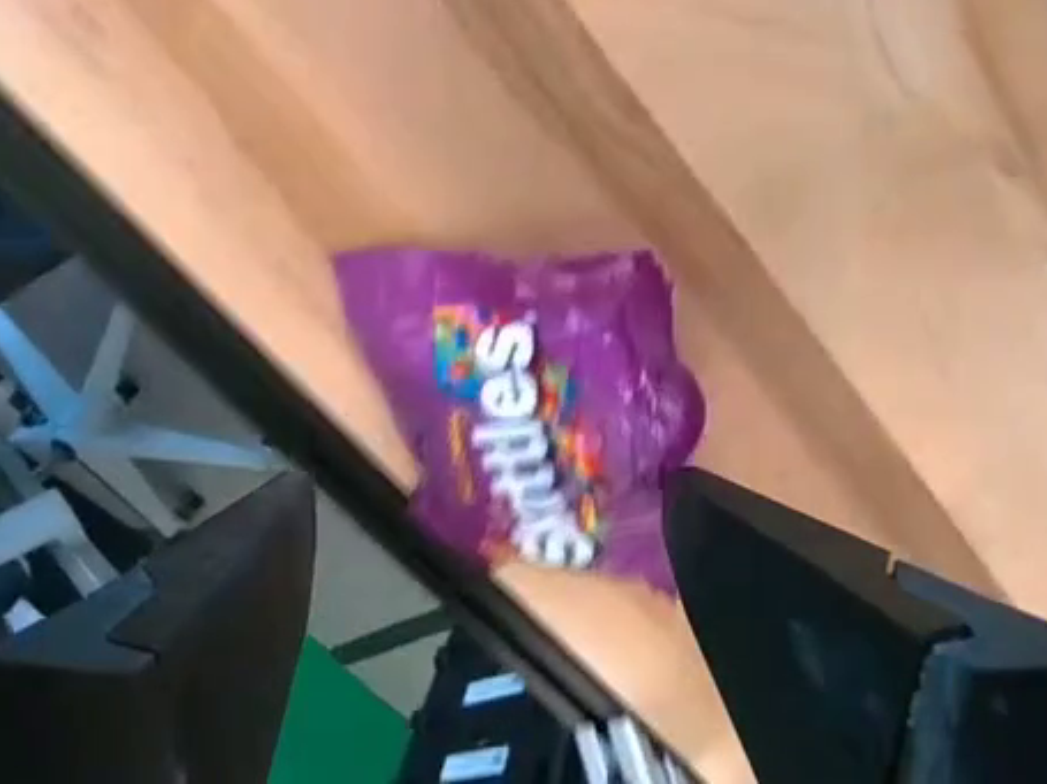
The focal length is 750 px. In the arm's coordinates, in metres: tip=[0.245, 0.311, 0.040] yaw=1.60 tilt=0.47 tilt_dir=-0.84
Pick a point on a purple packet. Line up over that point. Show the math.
Purple packet: at (546, 426)
Going straight down, the gripper lands at: (556, 379)
Offset right in the picture ≈ -0.001 m
Offset up in the picture ≈ -0.010 m
Picture right, in the arm's axes = (cos(yaw), sin(yaw)) = (cos(1.60), sin(1.60)) = (-0.029, 1.000)
Picture up, in the arm's axes = (-sin(yaw), cos(yaw)) = (-1.000, -0.029)
Move = offset right * picture right + offset up * picture up = -0.001 * (-0.029, 1.000) + (-0.010) * (-1.000, -0.029) = (0.010, -0.001) m
New position = tip + move = (0.245, 0.311) + (0.010, -0.001) = (0.255, 0.310) m
Distance to move = sqrt(0.010^2 + (-0.001)^2) = 0.010 m
Already lined up (within 0.02 m)? 0.010 < 0.02, so yes
